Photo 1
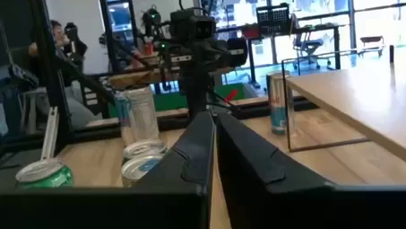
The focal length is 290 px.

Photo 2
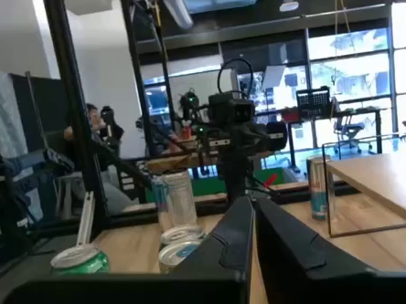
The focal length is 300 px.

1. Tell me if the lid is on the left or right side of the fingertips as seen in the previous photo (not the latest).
left
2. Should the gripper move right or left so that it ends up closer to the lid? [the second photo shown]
left
